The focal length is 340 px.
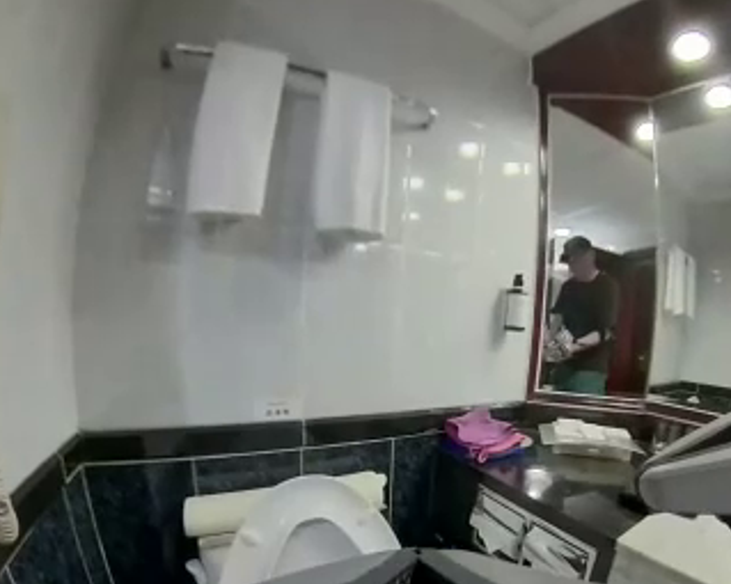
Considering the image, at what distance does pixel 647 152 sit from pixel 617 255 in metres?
0.37

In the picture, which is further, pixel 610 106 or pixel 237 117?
pixel 610 106

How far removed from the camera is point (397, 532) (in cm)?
78.5

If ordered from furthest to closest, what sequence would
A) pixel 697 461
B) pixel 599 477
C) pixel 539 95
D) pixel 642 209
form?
pixel 539 95, pixel 642 209, pixel 599 477, pixel 697 461

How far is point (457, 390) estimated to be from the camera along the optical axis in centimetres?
88.5

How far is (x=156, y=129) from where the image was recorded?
2.149ft

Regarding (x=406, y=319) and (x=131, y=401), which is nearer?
(x=131, y=401)

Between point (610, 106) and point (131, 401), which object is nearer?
point (131, 401)

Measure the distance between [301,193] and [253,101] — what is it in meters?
0.21

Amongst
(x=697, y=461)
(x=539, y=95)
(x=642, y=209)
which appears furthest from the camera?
(x=539, y=95)

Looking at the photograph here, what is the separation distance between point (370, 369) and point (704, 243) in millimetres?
1075

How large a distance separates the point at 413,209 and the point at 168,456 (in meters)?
0.78

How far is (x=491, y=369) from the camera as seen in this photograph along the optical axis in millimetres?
936

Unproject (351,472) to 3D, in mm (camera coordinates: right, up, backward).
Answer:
(-43, -429, -753)

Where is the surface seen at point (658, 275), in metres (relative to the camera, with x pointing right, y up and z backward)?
(0.913, 0.099, -0.881)

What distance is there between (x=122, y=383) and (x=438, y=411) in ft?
2.40

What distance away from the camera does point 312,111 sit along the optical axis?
781 millimetres

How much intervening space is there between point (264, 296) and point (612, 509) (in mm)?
805

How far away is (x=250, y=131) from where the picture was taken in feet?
2.09

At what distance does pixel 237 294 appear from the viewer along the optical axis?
697mm

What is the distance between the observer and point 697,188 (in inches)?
31.62

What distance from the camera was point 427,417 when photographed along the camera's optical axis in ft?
2.77

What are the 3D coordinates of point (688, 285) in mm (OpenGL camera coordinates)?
(989, 78, -819)
